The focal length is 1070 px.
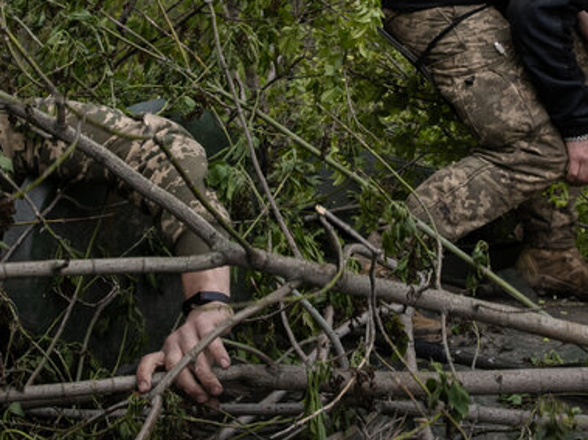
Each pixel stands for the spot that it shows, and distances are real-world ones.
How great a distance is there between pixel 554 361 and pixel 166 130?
1134 mm

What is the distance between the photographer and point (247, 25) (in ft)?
11.7

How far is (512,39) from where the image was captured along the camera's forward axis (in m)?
3.40

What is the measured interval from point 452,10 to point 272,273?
1.76 m

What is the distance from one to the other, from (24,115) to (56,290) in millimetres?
714

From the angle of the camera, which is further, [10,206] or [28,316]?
[28,316]

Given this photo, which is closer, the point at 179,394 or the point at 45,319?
the point at 179,394

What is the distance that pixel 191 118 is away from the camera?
300 cm

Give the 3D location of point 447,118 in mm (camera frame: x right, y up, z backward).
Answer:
(613, 405, -4217)

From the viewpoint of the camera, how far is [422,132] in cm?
430

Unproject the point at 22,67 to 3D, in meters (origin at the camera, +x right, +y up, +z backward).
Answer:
(-0.52, 0.29, -2.06)

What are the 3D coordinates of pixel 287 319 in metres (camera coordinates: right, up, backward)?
(-0.01, -0.23, -2.45)

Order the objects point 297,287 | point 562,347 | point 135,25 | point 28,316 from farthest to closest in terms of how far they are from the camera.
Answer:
point 135,25, point 562,347, point 28,316, point 297,287

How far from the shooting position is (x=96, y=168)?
2.57 meters

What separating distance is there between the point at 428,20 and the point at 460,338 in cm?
116

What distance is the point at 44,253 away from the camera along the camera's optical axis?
263 cm

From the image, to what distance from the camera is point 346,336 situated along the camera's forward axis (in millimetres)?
2865

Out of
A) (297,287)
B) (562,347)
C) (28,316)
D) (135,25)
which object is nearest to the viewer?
(297,287)

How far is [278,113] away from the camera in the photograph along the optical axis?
13.9 feet

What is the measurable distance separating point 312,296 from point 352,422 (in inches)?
16.1

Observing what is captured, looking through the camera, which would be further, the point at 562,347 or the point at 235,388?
the point at 562,347

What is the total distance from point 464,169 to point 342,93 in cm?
57

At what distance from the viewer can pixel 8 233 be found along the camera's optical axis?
2.63m
